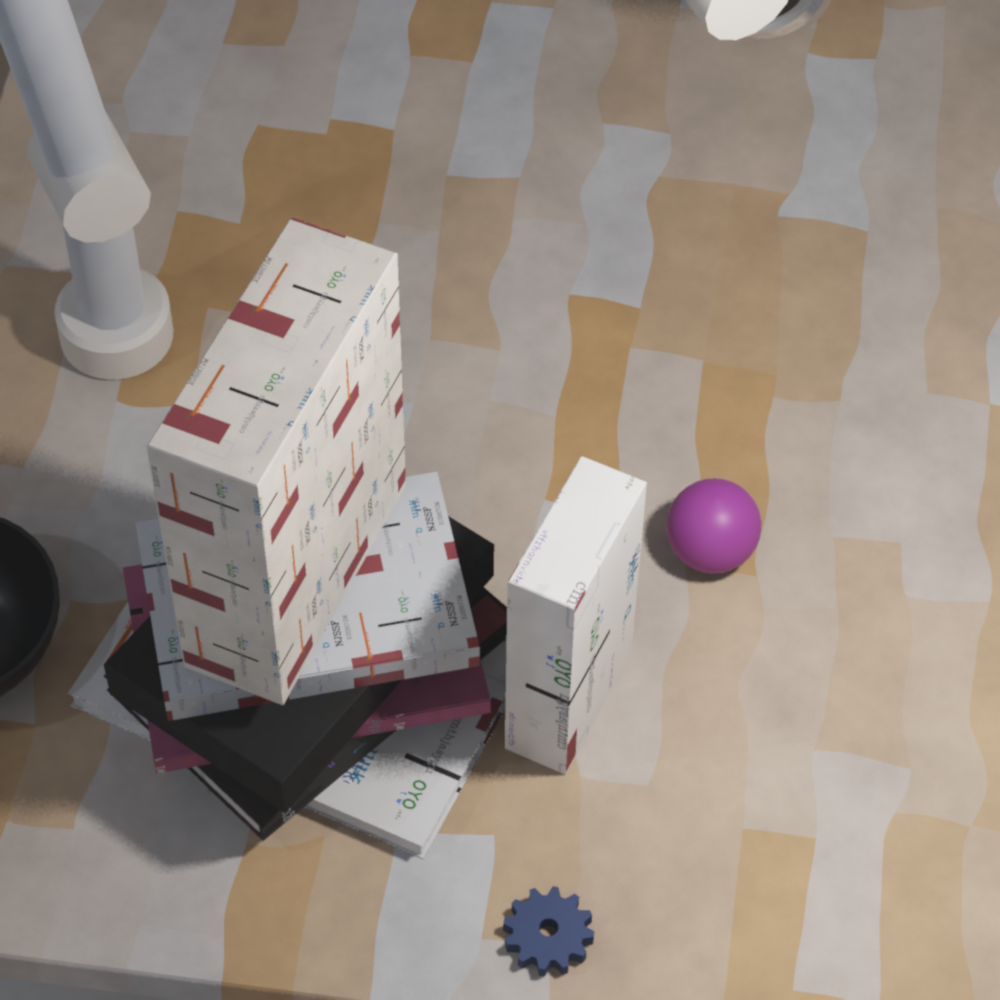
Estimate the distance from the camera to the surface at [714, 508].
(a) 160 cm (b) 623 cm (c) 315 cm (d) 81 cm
(a)
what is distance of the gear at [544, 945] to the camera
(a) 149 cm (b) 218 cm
(a)
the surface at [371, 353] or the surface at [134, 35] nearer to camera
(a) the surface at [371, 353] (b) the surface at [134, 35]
(a)
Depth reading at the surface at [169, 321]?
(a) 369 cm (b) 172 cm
(b)
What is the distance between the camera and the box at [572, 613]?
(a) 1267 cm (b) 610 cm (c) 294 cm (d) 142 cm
(d)
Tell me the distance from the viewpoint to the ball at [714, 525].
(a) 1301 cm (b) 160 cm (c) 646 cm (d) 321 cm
(b)
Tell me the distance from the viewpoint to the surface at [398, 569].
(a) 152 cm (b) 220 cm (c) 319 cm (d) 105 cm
(a)
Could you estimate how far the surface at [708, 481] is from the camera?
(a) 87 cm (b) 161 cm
(b)
